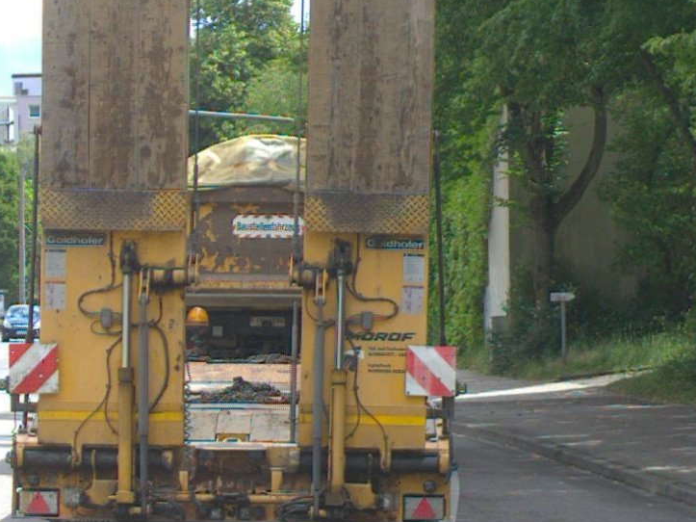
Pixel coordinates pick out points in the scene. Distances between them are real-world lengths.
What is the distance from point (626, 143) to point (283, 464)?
136 ft

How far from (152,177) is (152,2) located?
962 mm

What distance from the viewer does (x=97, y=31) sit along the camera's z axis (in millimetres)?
18258

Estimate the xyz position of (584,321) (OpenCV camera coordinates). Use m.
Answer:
(4.28, 1.09, 59.95)

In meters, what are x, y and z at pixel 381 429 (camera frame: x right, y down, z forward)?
(0.19, 0.93, 18.51)

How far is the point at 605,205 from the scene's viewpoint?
61.9 m

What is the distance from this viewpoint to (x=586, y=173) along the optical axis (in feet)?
203

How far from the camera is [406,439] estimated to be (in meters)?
18.4

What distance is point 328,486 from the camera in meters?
18.5

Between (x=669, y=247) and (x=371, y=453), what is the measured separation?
41.9 m

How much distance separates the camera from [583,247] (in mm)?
61620

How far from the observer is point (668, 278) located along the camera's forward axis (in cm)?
6187

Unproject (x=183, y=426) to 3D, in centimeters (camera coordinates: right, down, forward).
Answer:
(-92, 92, 1837)

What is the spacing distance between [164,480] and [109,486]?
0.34 metres

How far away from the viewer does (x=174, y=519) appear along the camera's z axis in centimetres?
1841

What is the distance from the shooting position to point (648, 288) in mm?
61867
